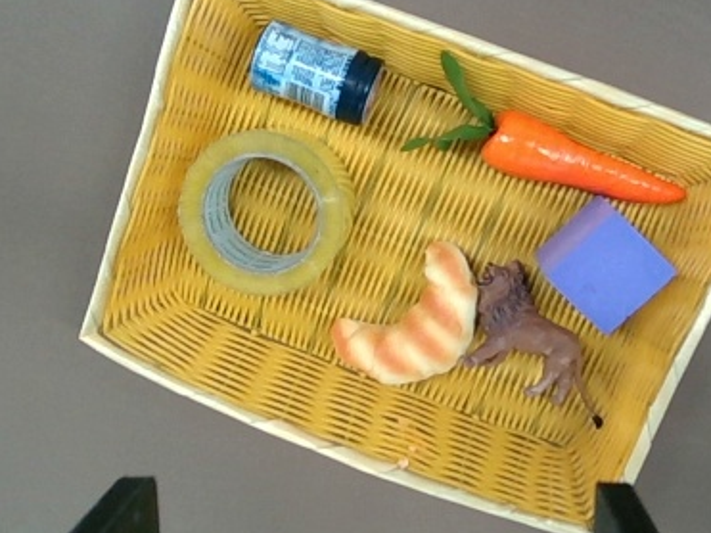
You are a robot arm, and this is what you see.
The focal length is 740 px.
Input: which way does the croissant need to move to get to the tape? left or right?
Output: left
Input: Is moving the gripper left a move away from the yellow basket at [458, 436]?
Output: yes
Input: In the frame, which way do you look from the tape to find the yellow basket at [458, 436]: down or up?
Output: down
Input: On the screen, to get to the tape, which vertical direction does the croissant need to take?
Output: up
